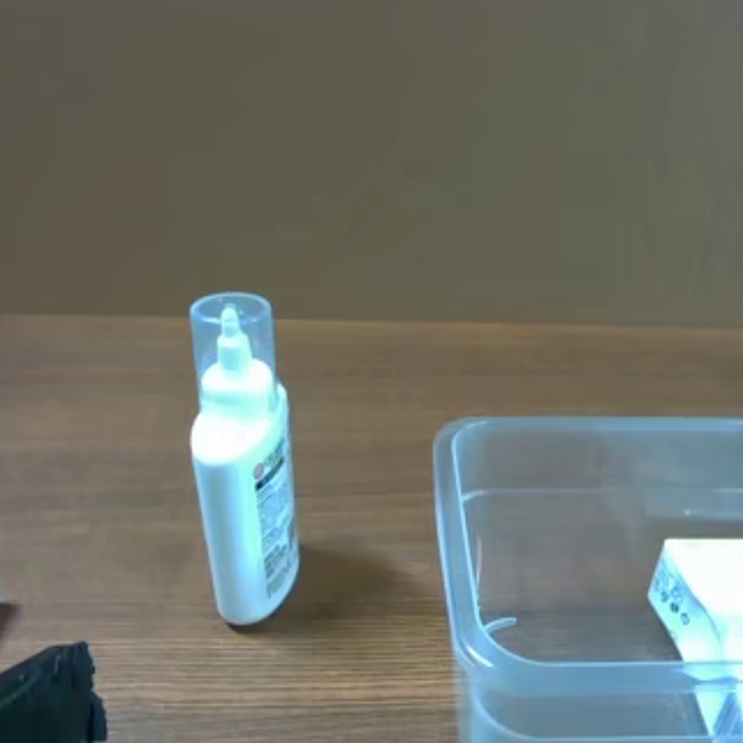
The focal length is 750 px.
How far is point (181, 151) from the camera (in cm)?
54.6
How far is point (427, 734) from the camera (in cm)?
28.8
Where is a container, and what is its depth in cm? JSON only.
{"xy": [565, 494], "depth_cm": 31.5}
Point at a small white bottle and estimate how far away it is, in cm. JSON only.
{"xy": [241, 427], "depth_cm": 28.6}
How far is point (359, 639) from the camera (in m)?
0.327
